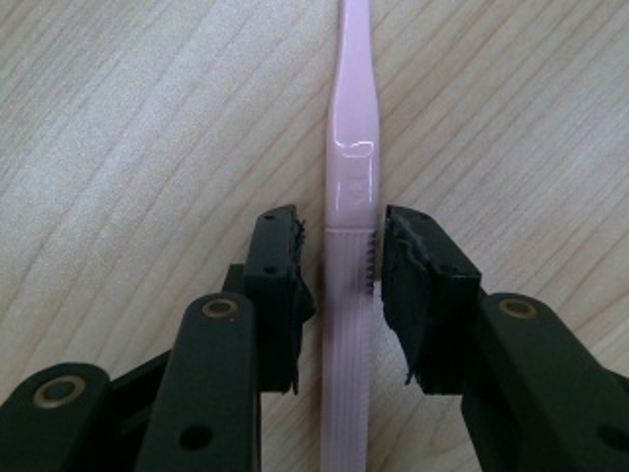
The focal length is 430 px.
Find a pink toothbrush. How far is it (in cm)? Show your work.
Location: (350, 187)
Edge pixels: (326, 235), (379, 236)
Size in the image = √((379 - 326)² + (236 - 235)²) = 53 px
True size ≈ 1.2 cm
Depth = focal length × true size / size in the image = 430 × 1.2 / 53 = 9.7 cm
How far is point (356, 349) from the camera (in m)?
0.095
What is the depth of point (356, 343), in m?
0.095
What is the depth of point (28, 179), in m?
0.099
